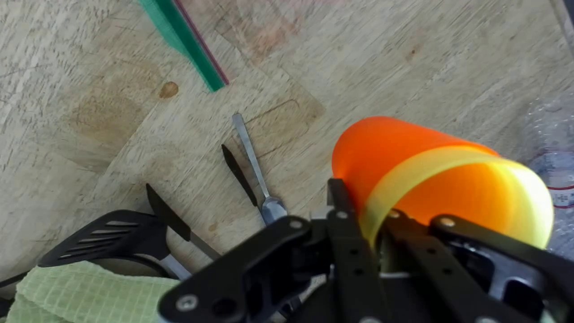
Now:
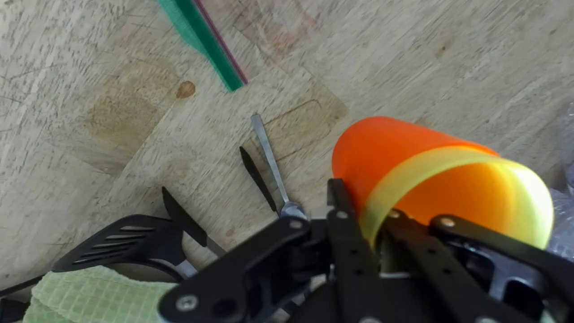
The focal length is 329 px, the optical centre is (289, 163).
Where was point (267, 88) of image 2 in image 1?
[248, 88]
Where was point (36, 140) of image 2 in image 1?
[21, 139]
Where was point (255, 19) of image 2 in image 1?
[236, 23]
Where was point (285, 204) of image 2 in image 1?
[266, 199]
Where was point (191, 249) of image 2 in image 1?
[175, 244]
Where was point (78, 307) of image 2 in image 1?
[63, 302]
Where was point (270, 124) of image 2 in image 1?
[251, 123]
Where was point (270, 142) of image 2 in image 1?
[251, 140]
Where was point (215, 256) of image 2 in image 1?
[199, 251]
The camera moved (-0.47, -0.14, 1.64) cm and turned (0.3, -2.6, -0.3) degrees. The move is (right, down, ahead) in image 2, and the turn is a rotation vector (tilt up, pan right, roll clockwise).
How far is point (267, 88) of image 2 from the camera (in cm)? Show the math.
Match in image 1: (248, 88)
Lens distortion: small
With the camera's turn undone = (248, 88) rotated by (-0.3, 2.6, 0.3) degrees = (264, 90)
Parallax in x = 264 - 267 = -3 px, too small to triangulate
Depth by eye ≈ 29.0 cm
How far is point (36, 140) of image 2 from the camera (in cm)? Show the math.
Match in image 1: (21, 139)
Lens distortion: small
With the camera's turn undone = (21, 139) rotated by (-0.3, 2.6, 0.3) degrees = (45, 140)
Parallax in x = 45 - 36 = 9 px, too small to triangulate
Depth by eye ≈ 27.3 cm
